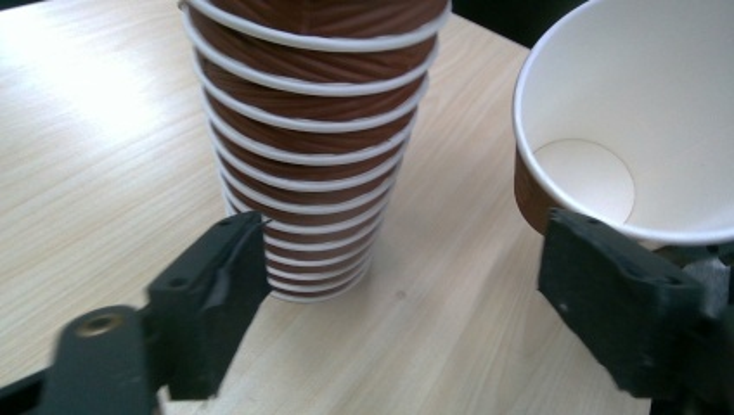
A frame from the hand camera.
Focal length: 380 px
Prompt: Where along the depth axis is point (360, 37), counting from the camera? A rough figure will do.
Response: 10 centimetres.

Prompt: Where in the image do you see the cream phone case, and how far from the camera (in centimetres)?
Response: Cream phone case not visible.

Prompt: Please report the distance between the lens and the cup seen at (636, 113). A rough figure will do.
Response: 19 centimetres.

Prompt: If you stretched a string from point (433, 341) straight to point (648, 166), how long would it be? A rough figure will do.
Response: 15 centimetres.

Prompt: Please report the distance between the lens and the table seen at (96, 139). A rough figure will do.
Response: 27 centimetres.

